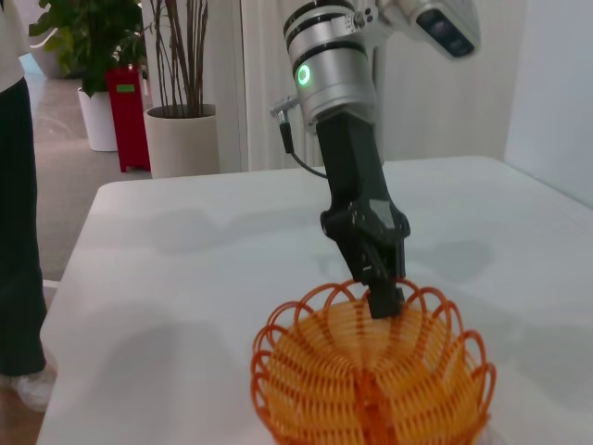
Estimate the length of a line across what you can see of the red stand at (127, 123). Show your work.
True size ≈ 53.4 cm
Endpoints: (122, 67), (132, 166)
Size in the image = sqrt((132 - 122)^2 + (166 - 67)^2) = 100 px
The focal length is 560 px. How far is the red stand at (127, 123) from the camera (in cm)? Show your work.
Distance from the camera = focal length * true size / size in the image = 560 * 53.4 / 100 = 299.0 cm
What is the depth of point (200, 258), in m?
0.557
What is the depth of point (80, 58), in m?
3.253
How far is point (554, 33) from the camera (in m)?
0.708
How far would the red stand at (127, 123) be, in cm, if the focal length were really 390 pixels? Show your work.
Distance from the camera = focal length * true size / size in the image = 390 * 53.4 / 100 = 208.3 cm
